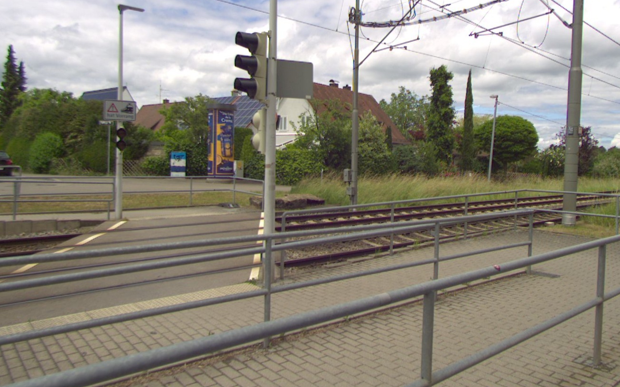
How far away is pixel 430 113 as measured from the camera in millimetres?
36554

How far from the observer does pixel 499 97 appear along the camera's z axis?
99.1 ft

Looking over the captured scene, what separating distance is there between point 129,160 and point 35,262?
20975 mm

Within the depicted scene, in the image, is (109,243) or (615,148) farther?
(615,148)

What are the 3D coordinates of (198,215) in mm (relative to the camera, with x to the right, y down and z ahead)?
(-3060, 567, 13253)

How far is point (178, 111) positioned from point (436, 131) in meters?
18.9

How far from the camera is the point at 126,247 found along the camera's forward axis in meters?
8.85

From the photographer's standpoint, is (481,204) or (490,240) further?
(481,204)

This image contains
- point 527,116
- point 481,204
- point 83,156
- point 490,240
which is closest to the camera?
point 490,240

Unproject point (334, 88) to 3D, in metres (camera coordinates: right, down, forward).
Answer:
(2.34, -9.68, 44.56)

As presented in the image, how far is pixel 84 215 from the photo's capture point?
489 inches

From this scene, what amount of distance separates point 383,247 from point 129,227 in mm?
5979

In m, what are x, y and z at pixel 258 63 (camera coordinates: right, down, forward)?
(-0.65, -1.59, 5.93)

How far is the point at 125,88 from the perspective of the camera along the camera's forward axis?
79975mm

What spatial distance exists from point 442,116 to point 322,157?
1283cm

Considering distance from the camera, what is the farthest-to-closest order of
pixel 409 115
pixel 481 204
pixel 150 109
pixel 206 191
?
pixel 150 109, pixel 409 115, pixel 481 204, pixel 206 191

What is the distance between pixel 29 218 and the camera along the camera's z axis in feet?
35.5

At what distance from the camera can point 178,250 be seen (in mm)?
8657

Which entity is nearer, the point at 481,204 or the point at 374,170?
the point at 481,204

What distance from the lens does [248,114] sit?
55.0m

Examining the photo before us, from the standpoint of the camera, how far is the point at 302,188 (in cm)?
1988

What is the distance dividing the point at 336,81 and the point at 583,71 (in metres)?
35.5

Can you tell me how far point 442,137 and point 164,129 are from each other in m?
25.1
